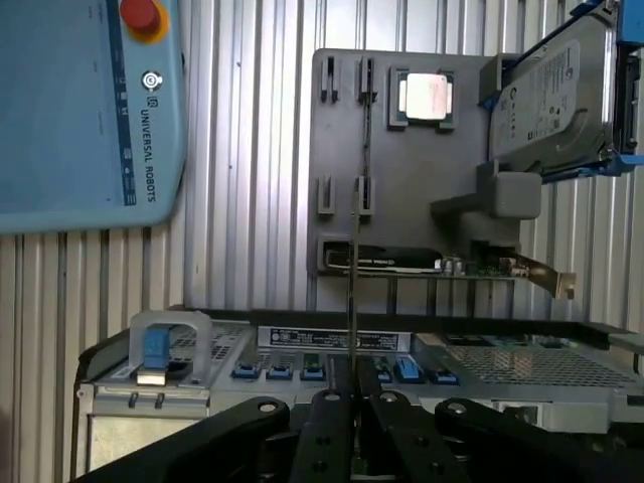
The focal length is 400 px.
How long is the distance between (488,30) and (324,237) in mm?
267

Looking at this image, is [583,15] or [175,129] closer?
[583,15]

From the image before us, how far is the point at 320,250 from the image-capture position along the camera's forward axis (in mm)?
341

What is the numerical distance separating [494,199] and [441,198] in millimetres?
135

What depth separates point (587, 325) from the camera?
37.3 centimetres

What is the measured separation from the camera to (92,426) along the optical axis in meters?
0.21

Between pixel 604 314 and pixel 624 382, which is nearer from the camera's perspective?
pixel 624 382

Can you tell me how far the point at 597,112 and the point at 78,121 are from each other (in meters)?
0.40

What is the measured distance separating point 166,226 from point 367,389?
1.030 feet

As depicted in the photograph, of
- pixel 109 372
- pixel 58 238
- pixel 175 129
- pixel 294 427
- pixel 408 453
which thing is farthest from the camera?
pixel 58 238

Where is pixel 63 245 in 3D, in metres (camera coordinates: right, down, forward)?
(-0.248, -0.001, 0.379)

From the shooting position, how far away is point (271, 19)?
15.02 inches

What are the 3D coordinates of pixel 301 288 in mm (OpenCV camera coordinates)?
(-19, 41, 385)

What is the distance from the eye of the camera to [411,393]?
8.83 inches

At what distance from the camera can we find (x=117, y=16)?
0.33 metres

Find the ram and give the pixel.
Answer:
(352,293)

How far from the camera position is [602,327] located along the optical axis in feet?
1.20

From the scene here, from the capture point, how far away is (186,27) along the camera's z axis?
37.7 centimetres

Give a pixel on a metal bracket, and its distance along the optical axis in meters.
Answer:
(546,277), 0.281 meters

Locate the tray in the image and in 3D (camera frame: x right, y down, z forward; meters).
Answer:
(403, 171), at (0.078, -0.071, 0.379)

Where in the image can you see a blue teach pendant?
[79, 110]
